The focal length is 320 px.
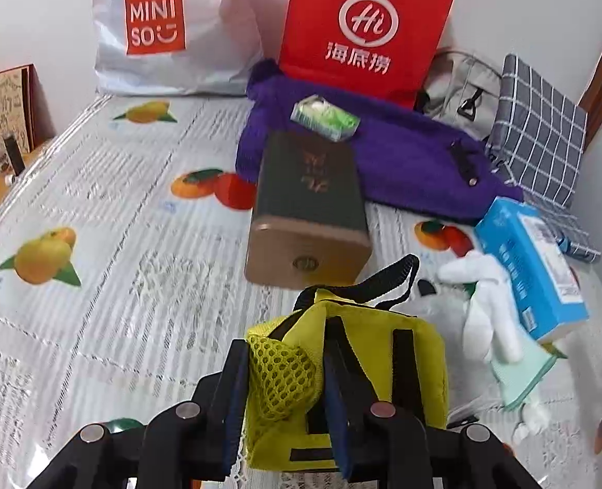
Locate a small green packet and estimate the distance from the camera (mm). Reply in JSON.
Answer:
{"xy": [324, 115], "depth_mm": 385}

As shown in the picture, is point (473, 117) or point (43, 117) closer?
point (473, 117)

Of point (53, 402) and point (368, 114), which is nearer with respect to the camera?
point (53, 402)

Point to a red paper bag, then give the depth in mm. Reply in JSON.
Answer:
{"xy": [361, 17], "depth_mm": 366}

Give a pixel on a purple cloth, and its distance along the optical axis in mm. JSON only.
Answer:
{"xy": [392, 156], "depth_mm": 403}

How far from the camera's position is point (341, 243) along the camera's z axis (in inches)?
7.99

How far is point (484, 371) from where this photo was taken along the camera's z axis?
0.734ft

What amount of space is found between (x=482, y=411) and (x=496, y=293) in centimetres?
9.7

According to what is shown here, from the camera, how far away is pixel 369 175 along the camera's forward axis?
306mm

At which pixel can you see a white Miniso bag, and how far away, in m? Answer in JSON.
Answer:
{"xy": [169, 5], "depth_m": 0.276}

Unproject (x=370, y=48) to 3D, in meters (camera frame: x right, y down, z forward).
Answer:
(0.106, -0.292, 0.403)

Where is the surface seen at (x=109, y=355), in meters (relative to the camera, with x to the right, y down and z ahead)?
(-0.124, 0.071, 0.172)

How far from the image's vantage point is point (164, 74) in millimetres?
360

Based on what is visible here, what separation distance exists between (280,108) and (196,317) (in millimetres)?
286

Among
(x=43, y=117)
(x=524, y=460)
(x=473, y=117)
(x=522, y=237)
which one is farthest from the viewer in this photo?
(x=43, y=117)

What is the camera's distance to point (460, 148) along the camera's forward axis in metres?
0.440

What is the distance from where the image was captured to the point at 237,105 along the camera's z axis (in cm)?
41.4

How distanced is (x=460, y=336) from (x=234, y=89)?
0.415 metres

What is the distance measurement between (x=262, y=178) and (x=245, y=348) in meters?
0.144

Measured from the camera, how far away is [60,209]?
0.236 metres

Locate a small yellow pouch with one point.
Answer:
[371, 375]

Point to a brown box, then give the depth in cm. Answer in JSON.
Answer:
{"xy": [309, 215], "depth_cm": 20.5}

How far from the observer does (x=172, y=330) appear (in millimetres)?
195
